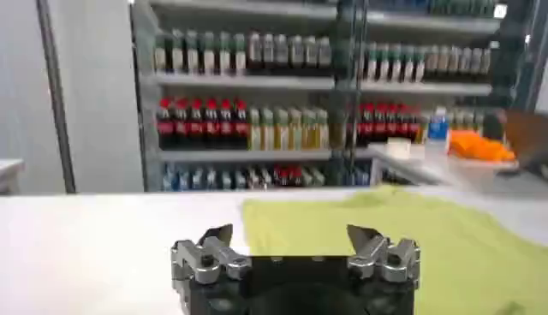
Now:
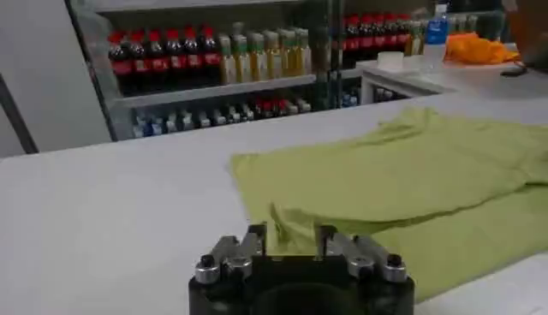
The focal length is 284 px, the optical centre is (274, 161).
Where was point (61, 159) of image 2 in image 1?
[110, 201]
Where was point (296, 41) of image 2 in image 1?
[316, 120]
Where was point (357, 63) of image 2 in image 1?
[369, 146]
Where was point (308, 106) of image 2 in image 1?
[322, 178]
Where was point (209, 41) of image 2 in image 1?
[241, 113]
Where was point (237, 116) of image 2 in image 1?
[256, 180]
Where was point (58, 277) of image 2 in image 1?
[107, 292]
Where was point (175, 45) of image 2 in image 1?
[212, 114]
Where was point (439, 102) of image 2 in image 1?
[431, 192]
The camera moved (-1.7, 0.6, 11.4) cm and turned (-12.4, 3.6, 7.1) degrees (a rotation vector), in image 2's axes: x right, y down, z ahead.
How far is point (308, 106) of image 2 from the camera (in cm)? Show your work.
Same point in image 1: (322, 178)
Lens distortion: small
Without the rotation = (322, 178) rotated by (12.4, -3.6, -7.1) degrees = (302, 111)
Shift in x = 302 − 308 = -6 px, too small to triangulate
Depth ≈ 142.5 cm
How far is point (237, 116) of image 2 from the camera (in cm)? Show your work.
Same point in image 1: (256, 180)
Lens distortion: small
Without the rotation = (256, 180) rotated by (12.4, -3.6, -7.1) degrees = (236, 122)
Shift in y = 122 − 116 = 6 px, too small to triangulate
Depth ≈ 135.4 cm
